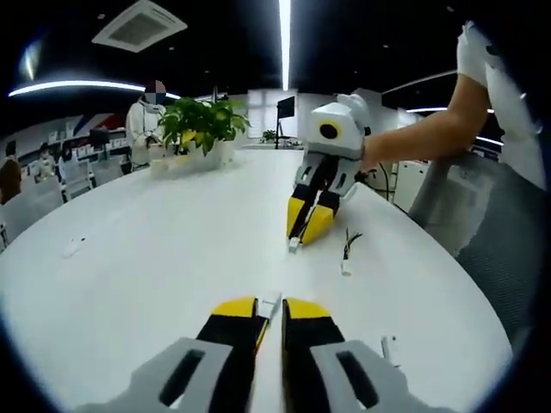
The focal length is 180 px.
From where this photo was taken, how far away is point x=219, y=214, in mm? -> Looks like 290 mm.
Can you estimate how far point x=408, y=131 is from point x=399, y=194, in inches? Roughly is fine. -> It's about 120 in.
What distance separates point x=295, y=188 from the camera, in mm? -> I'd estimate 229 mm.
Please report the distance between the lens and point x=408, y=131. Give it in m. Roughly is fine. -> Its depth is about 0.23 m.
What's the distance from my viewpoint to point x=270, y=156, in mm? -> Estimated at 1139 mm.
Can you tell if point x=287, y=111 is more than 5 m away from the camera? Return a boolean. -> False
